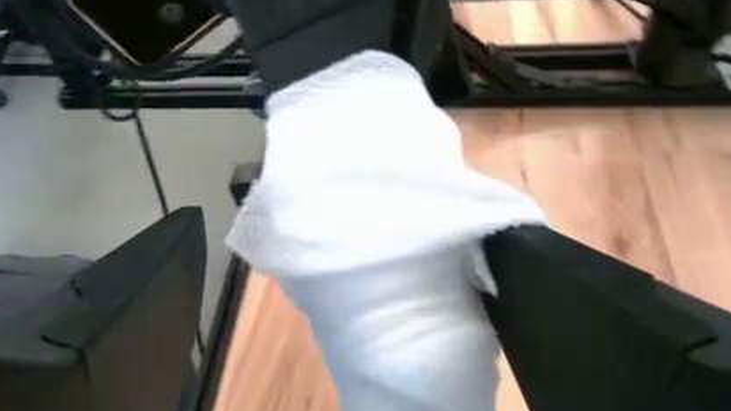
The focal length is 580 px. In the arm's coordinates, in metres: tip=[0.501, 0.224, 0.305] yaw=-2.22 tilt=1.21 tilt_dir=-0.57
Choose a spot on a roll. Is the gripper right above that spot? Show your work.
Roll: at (365, 197)
Going straight down, the gripper lands at: (348, 237)
Error right in the picture: about 0.005 m
Error up in the picture: about -0.006 m, ignoring height (the point only appears above the landing spot because of the viewpoint)
Picture right, in the arm's axes = (cos(yaw), sin(yaw)) = (cos(-2.22), sin(-2.22)) = (-0.605, -0.797)
Picture up, in the arm's axes = (-sin(yaw), cos(yaw)) = (0.797, -0.605)
Move = error right * picture right + error up * picture up = 0.005 * (-0.605, -0.797) + (-0.006) * (0.797, -0.605) = (-0.008, 0.000) m
New position = tip + move = (0.501, 0.224) + (-0.008, 0.000) = (0.493, 0.224) m
Distance to move = sqrt((-0.008)^2 + 0.000^2) = 0.008 m
Lined up (within 0.02 m)? 0.008 < 0.02, so yes
